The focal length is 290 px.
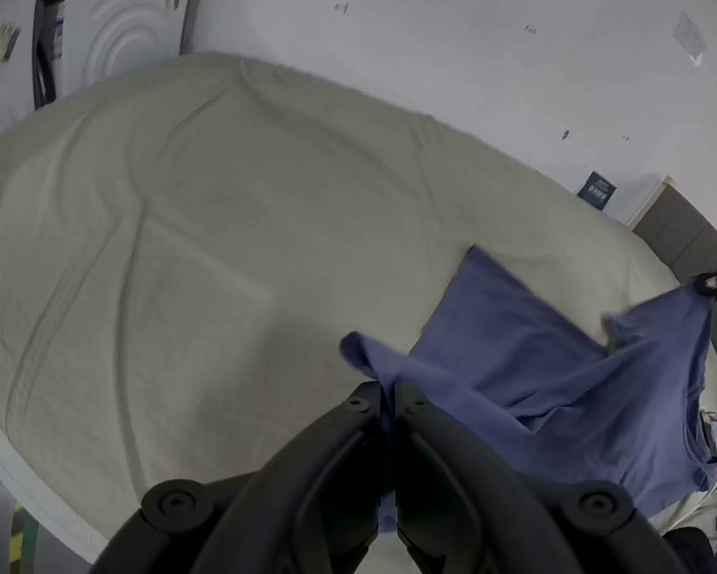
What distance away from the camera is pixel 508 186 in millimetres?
634

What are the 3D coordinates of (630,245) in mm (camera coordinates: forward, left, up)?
(738, -973, 122)

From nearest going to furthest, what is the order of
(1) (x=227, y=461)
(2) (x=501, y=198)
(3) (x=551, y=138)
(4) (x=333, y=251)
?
1. (1) (x=227, y=461)
2. (4) (x=333, y=251)
3. (2) (x=501, y=198)
4. (3) (x=551, y=138)

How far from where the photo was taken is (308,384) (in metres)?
0.216

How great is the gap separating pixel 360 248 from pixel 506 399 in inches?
8.60

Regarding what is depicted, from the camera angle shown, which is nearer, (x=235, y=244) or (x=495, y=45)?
(x=235, y=244)

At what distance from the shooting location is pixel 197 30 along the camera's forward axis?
2.613ft

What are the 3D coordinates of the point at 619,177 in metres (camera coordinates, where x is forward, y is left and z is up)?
(0.896, -1.172, 0.470)

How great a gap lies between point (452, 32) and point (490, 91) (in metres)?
0.259

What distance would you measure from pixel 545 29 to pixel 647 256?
3.113ft

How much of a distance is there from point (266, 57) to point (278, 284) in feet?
3.628

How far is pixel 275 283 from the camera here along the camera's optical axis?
263 millimetres

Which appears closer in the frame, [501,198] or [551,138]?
[501,198]

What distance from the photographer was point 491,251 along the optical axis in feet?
1.301

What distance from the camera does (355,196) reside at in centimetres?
38.0

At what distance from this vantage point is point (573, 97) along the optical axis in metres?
0.744

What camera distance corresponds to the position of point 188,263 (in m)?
0.246

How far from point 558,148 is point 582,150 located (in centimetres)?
12.1

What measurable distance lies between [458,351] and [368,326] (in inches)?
3.52

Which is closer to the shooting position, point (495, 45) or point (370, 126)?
point (370, 126)

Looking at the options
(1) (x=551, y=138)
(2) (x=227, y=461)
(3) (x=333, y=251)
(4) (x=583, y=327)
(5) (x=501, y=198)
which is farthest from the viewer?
(1) (x=551, y=138)

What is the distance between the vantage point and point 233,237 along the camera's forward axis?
280 mm

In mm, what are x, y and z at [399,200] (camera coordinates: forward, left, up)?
(408, -58, 126)
